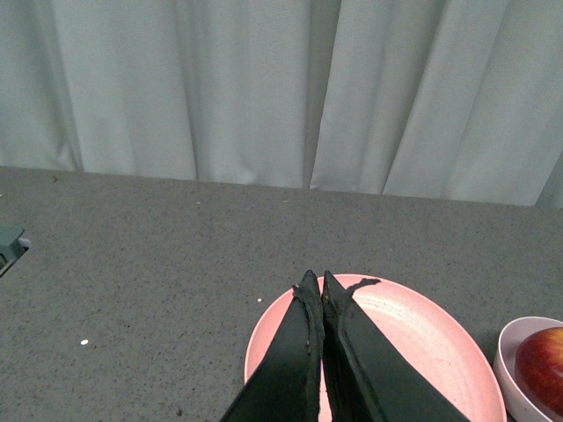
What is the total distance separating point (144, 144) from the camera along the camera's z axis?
23.27 inches

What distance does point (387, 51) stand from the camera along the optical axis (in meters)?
0.481

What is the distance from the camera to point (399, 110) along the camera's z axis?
0.530 meters

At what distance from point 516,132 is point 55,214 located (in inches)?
28.06

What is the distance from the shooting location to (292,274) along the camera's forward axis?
44.7 centimetres

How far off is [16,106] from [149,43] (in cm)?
26.4

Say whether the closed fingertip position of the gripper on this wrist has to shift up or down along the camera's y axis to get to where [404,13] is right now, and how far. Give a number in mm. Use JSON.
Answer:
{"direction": "up", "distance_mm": 283}

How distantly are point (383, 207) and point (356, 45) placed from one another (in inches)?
9.96

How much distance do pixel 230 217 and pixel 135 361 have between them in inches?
9.83

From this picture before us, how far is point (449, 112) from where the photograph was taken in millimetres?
510

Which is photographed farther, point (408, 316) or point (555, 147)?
point (555, 147)

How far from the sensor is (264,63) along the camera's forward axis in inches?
19.40

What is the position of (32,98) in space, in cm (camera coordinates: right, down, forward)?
(-40.1, -18.9, 56.0)

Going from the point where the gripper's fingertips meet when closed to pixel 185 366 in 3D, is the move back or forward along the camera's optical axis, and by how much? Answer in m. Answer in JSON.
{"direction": "forward", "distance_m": 0.240}

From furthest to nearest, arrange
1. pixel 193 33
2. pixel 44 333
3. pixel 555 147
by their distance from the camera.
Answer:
pixel 555 147 → pixel 193 33 → pixel 44 333

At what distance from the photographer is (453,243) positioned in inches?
20.27

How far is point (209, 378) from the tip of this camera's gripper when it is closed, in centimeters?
28.0

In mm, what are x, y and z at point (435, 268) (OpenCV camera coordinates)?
(209, 71, 472)

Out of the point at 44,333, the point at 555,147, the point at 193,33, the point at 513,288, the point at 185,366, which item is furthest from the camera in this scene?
the point at 555,147

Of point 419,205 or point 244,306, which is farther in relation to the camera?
point 419,205

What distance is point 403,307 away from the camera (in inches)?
15.29

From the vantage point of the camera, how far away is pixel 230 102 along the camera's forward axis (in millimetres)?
538

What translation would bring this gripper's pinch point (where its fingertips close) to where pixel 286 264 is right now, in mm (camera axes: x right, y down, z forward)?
(-3, 44, 360)

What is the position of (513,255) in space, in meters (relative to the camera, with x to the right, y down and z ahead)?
(0.336, 0.057, 0.504)

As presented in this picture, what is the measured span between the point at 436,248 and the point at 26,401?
19.93 inches

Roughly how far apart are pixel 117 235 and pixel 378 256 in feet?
1.208
